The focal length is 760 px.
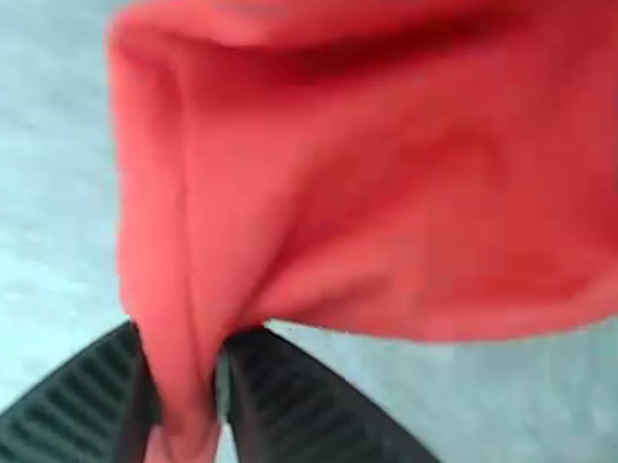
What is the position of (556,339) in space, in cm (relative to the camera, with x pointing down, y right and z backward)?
(2.5, 5.8, -18.8)

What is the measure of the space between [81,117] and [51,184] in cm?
1.7

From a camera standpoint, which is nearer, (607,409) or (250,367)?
(250,367)

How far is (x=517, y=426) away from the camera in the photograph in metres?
0.198

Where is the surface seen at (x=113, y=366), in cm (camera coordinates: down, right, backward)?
(2.0, -2.9, -11.1)

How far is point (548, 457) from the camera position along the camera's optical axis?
202 millimetres

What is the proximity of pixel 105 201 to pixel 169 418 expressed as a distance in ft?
0.179

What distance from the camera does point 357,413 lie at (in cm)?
10.5

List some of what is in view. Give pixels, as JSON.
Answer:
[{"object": "red shirt", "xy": [404, 110]}]

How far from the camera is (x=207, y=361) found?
12.9 cm

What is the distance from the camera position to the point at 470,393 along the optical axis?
0.631 ft

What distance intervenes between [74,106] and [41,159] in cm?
1.4

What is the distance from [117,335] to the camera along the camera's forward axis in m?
0.120

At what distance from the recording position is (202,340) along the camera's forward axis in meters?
0.129

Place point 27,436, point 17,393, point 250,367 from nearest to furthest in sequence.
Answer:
1. point 27,436
2. point 250,367
3. point 17,393

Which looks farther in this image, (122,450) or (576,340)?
(576,340)

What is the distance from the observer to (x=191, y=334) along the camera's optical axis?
0.128 metres
